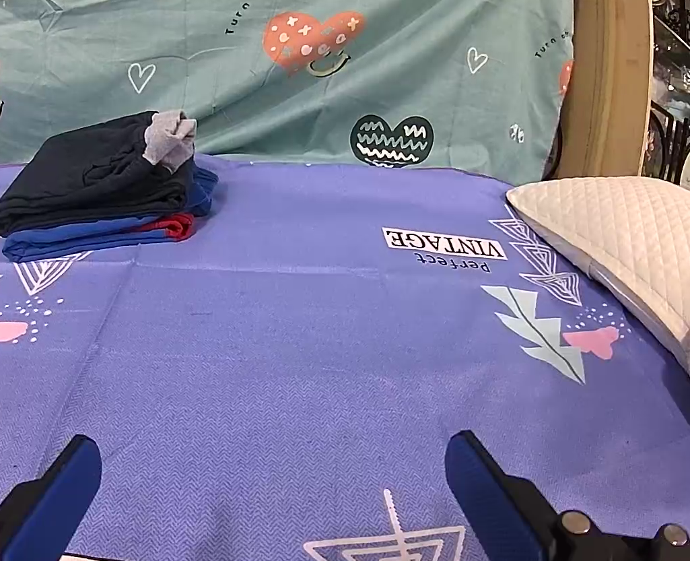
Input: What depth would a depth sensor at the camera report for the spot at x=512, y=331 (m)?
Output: 0.390
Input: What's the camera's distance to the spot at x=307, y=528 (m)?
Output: 0.177
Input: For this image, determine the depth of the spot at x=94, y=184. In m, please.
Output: 0.342
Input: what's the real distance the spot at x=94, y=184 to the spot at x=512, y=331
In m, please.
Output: 0.434
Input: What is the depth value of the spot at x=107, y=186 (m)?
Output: 0.343
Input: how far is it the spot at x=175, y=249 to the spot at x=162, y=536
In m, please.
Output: 0.301
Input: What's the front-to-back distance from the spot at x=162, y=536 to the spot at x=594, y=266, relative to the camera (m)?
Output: 0.310
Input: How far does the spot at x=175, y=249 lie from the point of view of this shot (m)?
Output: 0.398
